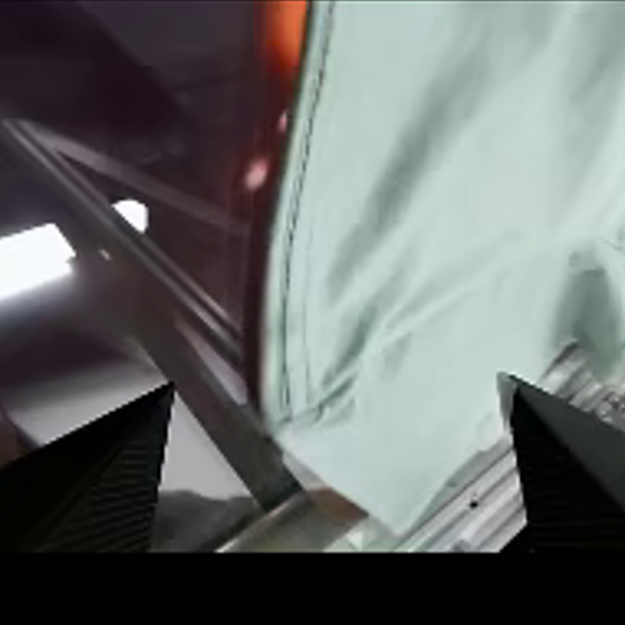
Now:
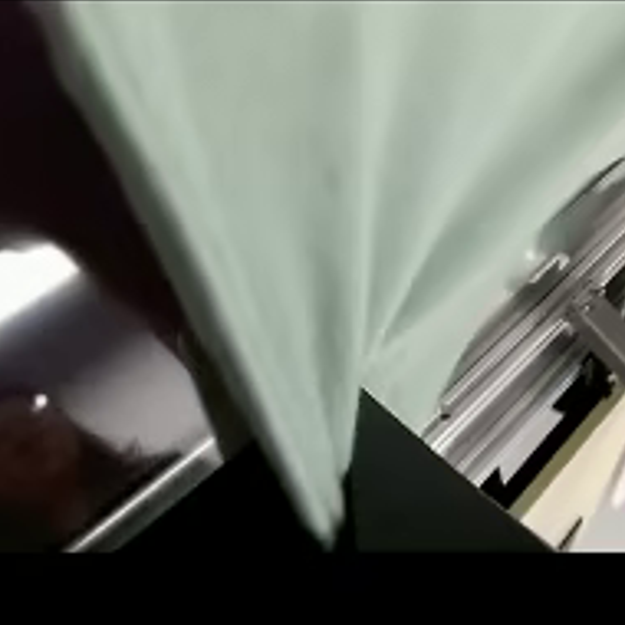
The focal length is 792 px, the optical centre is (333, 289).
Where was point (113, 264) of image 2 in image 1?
moved
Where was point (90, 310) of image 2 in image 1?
moved
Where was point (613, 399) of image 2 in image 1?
hidden
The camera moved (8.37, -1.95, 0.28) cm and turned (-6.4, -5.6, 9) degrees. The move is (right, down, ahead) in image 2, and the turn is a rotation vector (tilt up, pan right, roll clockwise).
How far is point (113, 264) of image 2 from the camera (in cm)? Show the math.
In image 1: it moved, so can't triangulate
Depth by eye: about 22.0 cm
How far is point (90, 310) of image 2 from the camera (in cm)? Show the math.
In image 1: it moved, so can't triangulate
Depth by eye: about 22.4 cm
